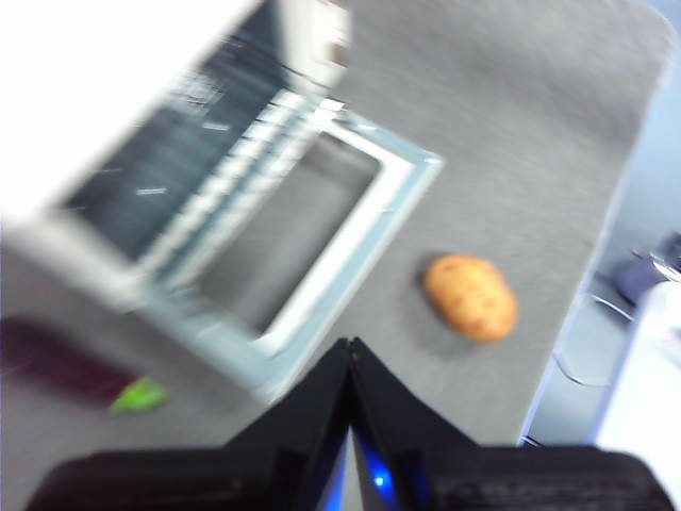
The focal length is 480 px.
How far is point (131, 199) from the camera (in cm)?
48.2
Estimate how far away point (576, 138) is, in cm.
56.2
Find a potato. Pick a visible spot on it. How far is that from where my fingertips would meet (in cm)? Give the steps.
Where the fingertips would meet: pixel (352, 372), depth ≈ 12.3 cm
Potato: pixel (471, 293), depth ≈ 43.3 cm
Ahead = object depth − fingertip depth = 43.3 − 12.3 = 31.0 cm
Right of the fingertips ≈ 11.0 cm
Down from the fingertips ≈ 0.3 cm
Distance = √(ahead² + right² + down²) = √(31.0² + 11.0² + 0.3²) = 32.9 cm
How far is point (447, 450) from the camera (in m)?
0.06
